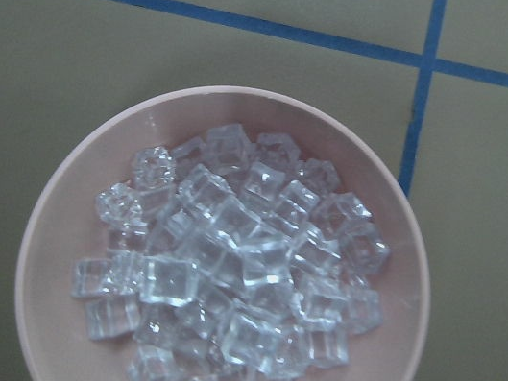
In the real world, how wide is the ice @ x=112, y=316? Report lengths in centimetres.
Around 2.9 cm.
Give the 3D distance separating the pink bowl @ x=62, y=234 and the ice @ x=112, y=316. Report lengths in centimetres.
Around 5.8 cm.
